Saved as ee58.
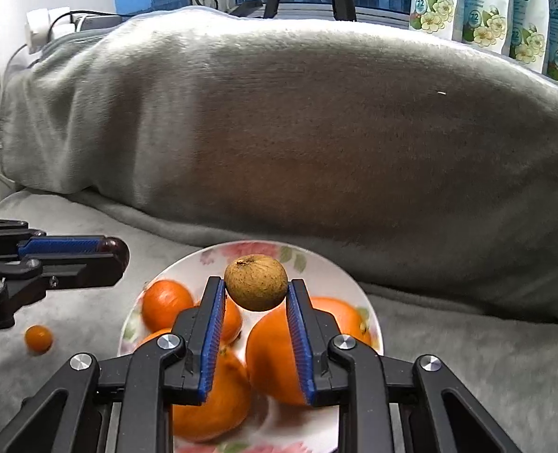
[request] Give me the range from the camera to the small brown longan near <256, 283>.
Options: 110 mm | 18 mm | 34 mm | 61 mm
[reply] 110 mm
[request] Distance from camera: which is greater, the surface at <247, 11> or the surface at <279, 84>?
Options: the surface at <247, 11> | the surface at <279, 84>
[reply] the surface at <247, 11>
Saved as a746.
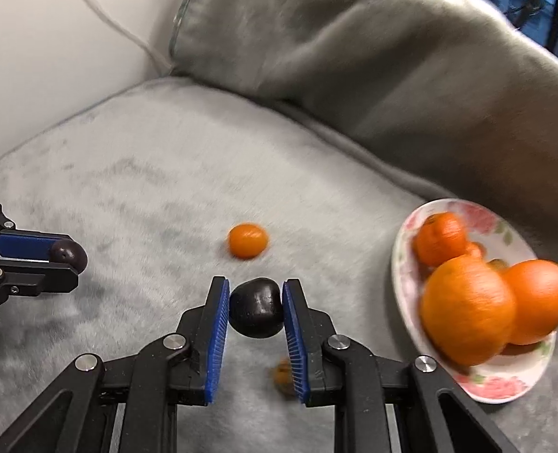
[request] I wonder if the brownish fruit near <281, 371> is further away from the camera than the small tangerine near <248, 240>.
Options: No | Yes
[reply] No
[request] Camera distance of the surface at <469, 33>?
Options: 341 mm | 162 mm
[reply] 162 mm
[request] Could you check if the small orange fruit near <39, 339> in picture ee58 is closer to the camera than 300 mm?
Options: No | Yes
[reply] Yes
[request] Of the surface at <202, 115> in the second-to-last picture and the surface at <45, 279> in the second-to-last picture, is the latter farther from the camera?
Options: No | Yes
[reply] No
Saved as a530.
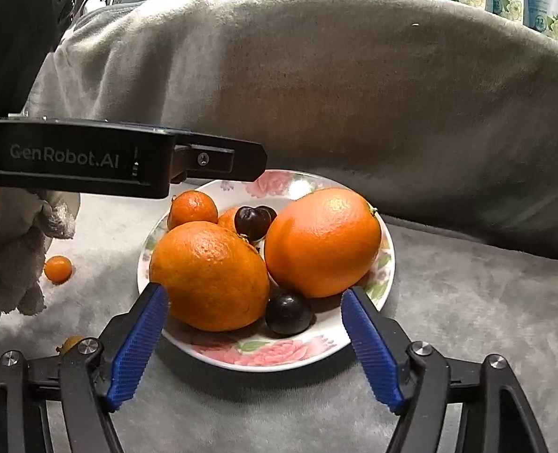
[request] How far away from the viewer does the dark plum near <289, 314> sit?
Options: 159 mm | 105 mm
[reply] 159 mm
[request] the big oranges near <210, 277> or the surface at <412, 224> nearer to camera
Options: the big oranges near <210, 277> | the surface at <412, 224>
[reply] the big oranges near <210, 277>
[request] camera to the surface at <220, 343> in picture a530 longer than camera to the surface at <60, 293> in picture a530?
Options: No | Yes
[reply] No
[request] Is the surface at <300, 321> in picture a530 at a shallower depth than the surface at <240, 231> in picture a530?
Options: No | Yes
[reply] Yes
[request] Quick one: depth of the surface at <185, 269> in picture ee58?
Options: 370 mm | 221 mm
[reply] 221 mm
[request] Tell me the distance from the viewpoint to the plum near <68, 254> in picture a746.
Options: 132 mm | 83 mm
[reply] 132 mm
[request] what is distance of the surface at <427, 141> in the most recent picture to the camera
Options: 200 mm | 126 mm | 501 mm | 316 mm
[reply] 200 mm
